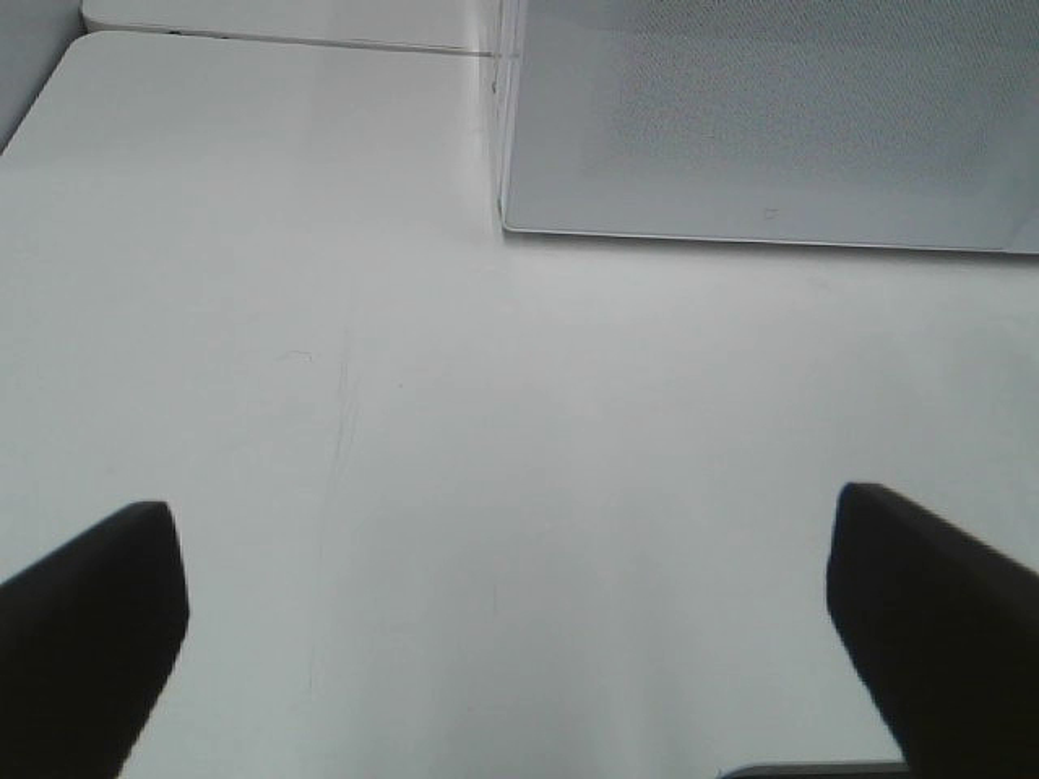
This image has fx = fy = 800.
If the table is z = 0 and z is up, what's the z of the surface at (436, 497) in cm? Around 0.0 cm.
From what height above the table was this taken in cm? Around 36.9 cm.
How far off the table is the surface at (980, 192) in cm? Around 5.8 cm.
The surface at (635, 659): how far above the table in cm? Around 0.0 cm.
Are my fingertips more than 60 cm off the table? No.
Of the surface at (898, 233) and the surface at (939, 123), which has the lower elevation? The surface at (898, 233).
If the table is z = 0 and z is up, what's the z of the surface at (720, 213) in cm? Around 3.4 cm.
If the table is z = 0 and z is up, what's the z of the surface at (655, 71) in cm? Around 13.2 cm.
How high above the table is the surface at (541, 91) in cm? Around 12.0 cm.
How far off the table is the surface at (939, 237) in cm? Around 2.0 cm.
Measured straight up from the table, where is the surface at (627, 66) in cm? Around 13.5 cm.
